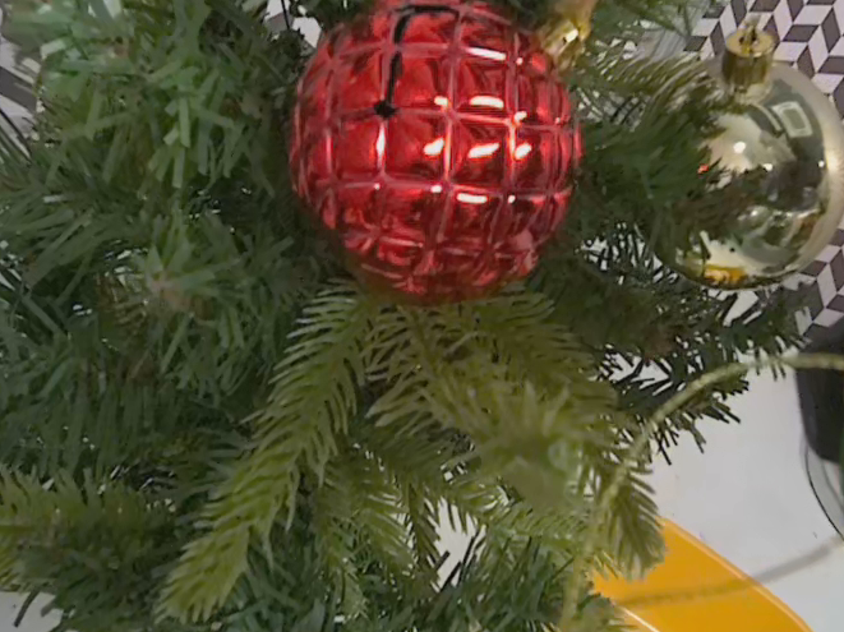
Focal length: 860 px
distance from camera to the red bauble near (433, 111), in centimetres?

14.1 centimetres

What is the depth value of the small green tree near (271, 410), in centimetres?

15.8 centimetres

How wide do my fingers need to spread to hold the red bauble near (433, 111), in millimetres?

52 millimetres

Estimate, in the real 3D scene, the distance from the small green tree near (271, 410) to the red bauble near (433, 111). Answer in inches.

2.4 inches

